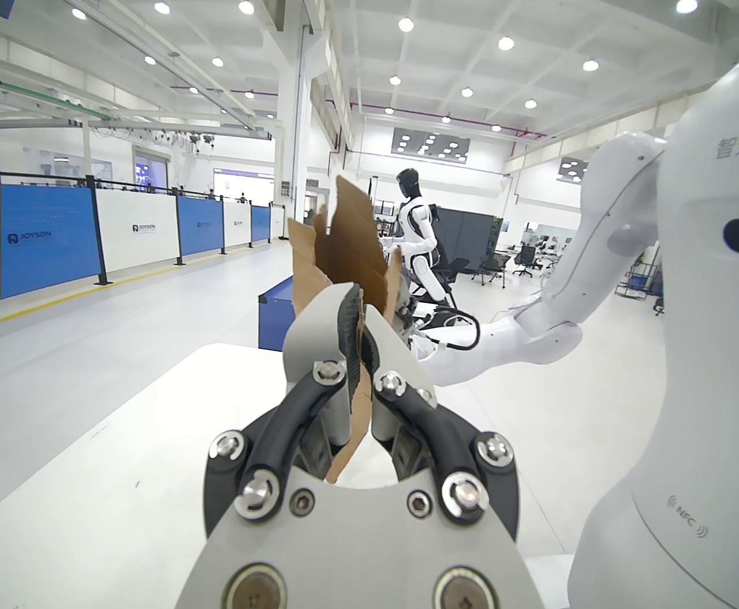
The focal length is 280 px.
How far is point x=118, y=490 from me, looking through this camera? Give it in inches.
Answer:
Around 13.8 in.
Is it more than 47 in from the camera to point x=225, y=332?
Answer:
yes
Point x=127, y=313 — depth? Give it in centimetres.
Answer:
Maybe 236.6 cm.
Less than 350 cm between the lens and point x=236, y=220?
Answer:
no
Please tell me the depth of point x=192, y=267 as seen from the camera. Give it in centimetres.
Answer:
About 405.0 cm from the camera.
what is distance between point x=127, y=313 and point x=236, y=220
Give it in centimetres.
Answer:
Looks like 326.7 cm.
